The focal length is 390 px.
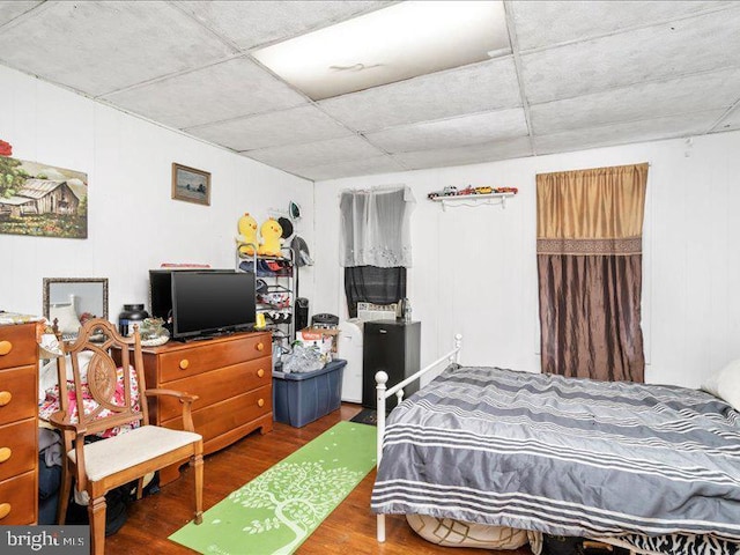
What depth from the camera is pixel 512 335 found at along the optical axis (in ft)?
12.6

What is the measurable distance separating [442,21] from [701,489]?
2.20 metres

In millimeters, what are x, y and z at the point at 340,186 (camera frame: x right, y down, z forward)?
(-347, -1067, 4637)

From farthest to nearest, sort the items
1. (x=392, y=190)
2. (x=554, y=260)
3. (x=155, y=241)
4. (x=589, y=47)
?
(x=392, y=190) → (x=554, y=260) → (x=155, y=241) → (x=589, y=47)

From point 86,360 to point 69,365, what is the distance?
0.27 feet

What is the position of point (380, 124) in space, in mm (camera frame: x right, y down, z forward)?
(83, -1163, 2994)

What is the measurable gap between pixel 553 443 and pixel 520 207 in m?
2.58

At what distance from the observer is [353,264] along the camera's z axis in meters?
4.48

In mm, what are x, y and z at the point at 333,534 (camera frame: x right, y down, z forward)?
(-189, 1338, 2051)

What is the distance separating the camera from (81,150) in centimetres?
254

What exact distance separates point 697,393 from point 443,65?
2595 millimetres

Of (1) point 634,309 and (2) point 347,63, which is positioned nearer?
(2) point 347,63

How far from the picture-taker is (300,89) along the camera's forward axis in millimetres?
2463

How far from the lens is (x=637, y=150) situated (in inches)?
134

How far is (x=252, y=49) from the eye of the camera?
2.00 metres

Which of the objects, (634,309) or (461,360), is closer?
(634,309)

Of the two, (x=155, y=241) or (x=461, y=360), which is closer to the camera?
(x=155, y=241)

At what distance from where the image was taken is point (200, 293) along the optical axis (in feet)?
9.62

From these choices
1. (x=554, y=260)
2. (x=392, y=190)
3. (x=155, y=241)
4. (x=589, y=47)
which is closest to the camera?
(x=589, y=47)

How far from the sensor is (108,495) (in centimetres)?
208

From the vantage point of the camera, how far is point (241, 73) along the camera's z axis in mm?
2248

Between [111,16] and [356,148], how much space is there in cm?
209

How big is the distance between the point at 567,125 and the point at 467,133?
2.41 feet
